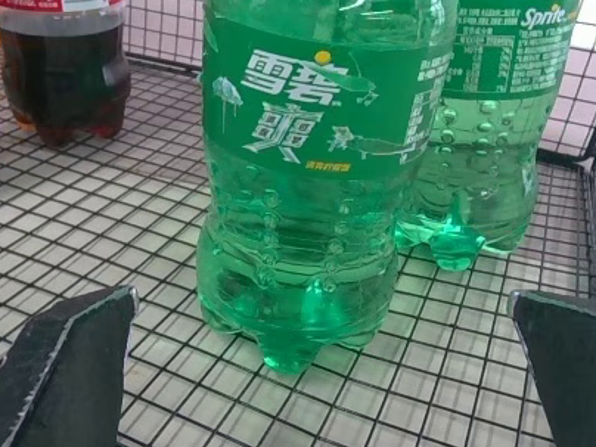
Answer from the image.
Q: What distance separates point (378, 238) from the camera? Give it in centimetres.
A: 17.1 centimetres.
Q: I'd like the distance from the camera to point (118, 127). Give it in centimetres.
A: 31.7 centimetres.
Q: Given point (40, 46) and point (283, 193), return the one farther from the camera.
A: Point (40, 46).
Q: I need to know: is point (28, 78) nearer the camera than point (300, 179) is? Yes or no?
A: No.
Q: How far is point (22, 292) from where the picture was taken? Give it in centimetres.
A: 20.9 centimetres.
